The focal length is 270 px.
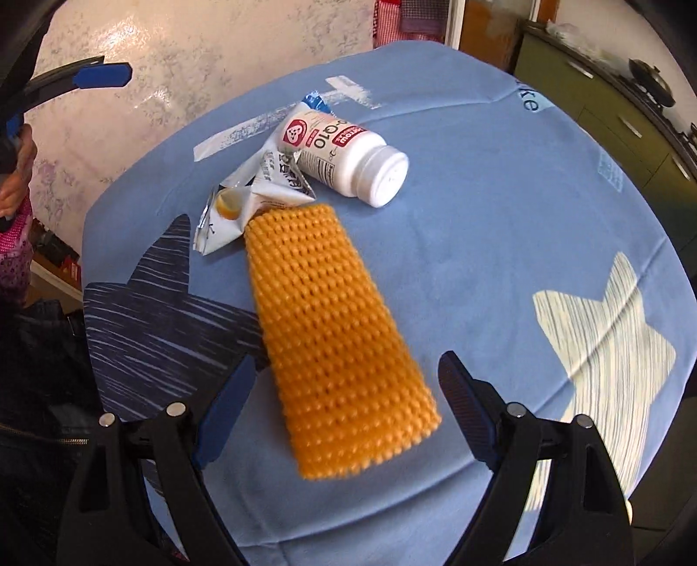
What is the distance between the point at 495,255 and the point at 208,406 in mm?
173

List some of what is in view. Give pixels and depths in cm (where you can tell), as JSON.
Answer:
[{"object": "orange knobbly foam-net sleeve", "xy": [336, 331]}, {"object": "blue star-printed tablecloth", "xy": [458, 244], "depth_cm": 15.8}]

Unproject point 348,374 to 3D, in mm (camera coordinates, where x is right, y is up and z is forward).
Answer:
(1, -38, 110)

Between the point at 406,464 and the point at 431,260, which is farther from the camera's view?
the point at 431,260

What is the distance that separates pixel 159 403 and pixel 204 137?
26.4cm

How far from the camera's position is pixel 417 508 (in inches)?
3.88

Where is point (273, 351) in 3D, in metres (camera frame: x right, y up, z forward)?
(-0.034, -0.030, 0.119)

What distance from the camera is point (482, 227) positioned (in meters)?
0.16

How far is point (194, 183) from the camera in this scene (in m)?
0.20

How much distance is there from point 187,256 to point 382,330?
0.474 ft

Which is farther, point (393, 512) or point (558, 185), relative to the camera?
point (558, 185)

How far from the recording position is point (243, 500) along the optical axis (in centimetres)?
10.4

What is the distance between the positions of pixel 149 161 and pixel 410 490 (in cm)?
39.0

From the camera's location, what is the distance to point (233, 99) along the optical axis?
26.7 cm

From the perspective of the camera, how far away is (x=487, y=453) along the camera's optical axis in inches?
2.43

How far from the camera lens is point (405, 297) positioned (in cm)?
14.6

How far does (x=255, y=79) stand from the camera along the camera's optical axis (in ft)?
2.07

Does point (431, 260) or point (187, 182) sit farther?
point (187, 182)
